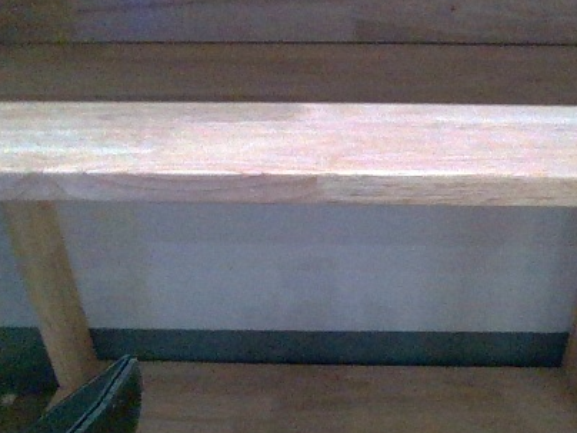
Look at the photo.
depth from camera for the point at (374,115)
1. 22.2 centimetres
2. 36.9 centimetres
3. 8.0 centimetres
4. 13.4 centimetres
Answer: 2
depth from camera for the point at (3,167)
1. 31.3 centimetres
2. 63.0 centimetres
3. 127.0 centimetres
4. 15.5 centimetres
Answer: 1
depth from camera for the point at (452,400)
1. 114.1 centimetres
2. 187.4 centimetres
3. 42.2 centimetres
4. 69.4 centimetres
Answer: 4
